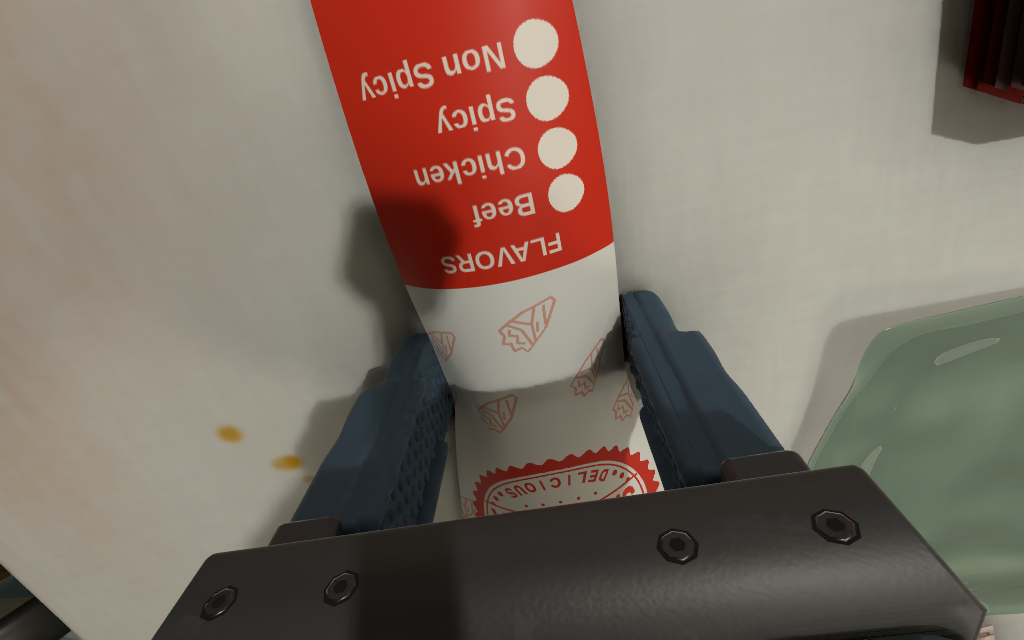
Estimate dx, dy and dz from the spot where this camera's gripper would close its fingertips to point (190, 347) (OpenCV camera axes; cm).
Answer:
(-11.7, 0.0, 0.6)

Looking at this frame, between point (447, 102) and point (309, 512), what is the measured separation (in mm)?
87

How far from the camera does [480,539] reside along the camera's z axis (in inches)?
2.47

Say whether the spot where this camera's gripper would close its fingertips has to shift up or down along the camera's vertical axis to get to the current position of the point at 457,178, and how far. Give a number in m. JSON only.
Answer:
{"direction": "up", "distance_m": 0.042}

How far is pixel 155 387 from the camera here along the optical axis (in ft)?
0.549

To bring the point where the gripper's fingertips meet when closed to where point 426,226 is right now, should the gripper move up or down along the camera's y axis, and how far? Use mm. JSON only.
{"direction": "up", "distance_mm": 33}

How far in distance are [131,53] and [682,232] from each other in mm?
155

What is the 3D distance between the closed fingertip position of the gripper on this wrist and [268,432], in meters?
0.106

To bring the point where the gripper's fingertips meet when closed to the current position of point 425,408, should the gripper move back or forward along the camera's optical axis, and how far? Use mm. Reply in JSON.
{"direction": "back", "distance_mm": 21}

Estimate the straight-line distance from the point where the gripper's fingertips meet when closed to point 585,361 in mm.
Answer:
25

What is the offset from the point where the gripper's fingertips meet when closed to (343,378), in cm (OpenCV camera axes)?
(-6.6, 1.1, 1.0)

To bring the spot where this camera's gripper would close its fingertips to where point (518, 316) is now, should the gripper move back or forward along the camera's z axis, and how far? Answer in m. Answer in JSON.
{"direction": "back", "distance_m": 0.033}

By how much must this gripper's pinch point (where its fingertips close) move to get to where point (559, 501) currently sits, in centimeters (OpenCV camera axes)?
(0.9, 5.0, 0.0)

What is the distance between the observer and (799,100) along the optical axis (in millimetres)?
120

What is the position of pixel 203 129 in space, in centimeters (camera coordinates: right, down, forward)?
(-8.5, -5.2, 12.7)

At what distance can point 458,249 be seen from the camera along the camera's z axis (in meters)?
0.114

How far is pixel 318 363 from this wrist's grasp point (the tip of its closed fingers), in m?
0.074

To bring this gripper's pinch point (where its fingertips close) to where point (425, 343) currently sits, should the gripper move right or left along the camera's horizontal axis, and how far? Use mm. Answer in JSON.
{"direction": "left", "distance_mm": 33}

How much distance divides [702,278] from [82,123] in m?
0.182

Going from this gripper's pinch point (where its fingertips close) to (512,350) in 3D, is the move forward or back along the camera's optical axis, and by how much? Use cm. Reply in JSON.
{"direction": "back", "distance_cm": 2.8}
